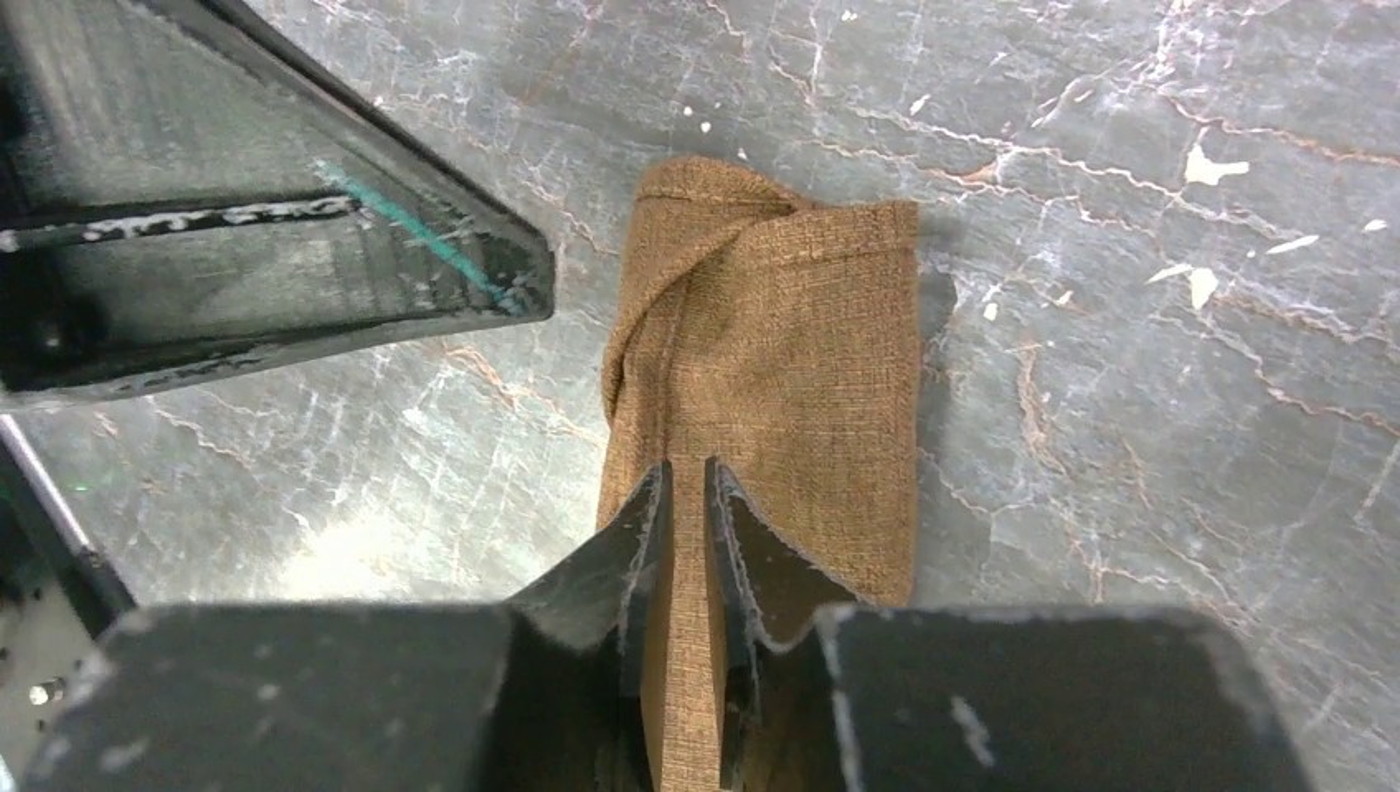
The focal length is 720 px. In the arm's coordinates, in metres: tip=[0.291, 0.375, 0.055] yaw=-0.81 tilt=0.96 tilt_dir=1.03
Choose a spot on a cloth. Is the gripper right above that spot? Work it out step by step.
Cloth: at (760, 358)
Going straight down, the gripper lands at: (752, 465)
Offset right in the picture ≈ 0.008 m
Offset up in the picture ≈ 0.027 m
Picture right, in the arm's axes = (cos(yaw), sin(yaw)) = (cos(-0.81), sin(-0.81)) = (0.689, -0.724)
Picture up, in the arm's axes = (-sin(yaw), cos(yaw)) = (0.724, 0.689)
Move = offset right × picture right + offset up × picture up = 0.008 × (0.689, -0.724) + 0.027 × (0.724, 0.689) = (0.025, 0.013) m
Goal = tip + move = (0.291, 0.375) + (0.025, 0.013) = (0.316, 0.388) m
Distance to move = √(0.025² + 0.013²) = 0.028 m
Lined up (within 0.02 m)? 0.028 ≥ 0.02, so no
